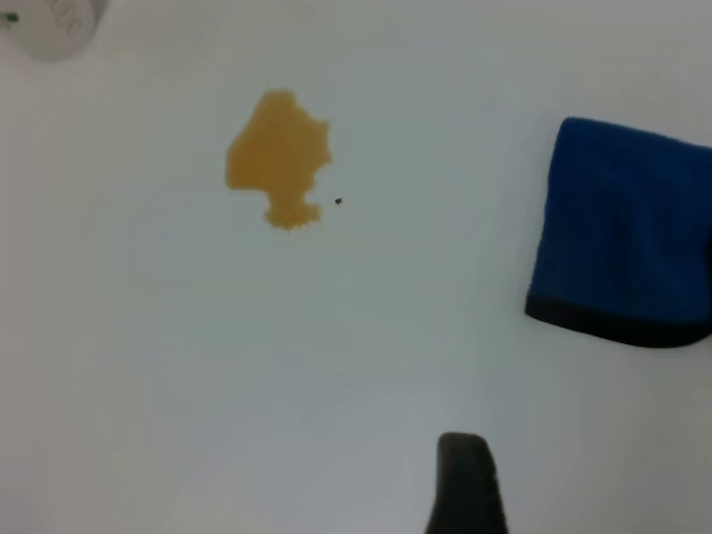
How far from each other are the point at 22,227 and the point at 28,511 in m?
0.173

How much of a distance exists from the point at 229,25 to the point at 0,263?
21.4cm

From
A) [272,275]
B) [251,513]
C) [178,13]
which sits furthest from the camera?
[178,13]

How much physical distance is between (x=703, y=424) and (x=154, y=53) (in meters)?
0.403

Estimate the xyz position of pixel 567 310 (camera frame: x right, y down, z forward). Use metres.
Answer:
(0.115, 0.024, 0.423)

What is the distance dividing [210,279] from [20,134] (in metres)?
0.170

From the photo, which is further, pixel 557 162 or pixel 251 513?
pixel 557 162

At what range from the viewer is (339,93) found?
0.495 meters

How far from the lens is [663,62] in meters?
0.482

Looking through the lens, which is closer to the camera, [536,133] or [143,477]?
[143,477]

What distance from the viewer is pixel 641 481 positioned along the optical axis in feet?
1.283

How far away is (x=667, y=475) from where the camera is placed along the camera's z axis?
1.284ft

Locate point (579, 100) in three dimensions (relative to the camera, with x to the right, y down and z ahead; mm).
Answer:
(137, -102, 477)

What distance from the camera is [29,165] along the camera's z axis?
0.496 metres

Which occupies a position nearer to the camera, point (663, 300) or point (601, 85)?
point (663, 300)

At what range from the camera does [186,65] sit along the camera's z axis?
51.4cm

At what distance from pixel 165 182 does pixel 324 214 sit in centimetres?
10.4

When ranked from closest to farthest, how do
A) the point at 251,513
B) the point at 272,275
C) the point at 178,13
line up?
the point at 251,513 < the point at 272,275 < the point at 178,13

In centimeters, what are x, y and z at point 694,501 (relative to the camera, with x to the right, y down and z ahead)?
(16.8, 11.7, 38.5)

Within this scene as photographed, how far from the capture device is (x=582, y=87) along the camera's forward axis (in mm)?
480

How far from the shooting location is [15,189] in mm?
491

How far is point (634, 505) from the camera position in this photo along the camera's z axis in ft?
1.271

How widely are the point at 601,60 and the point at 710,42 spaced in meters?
0.067
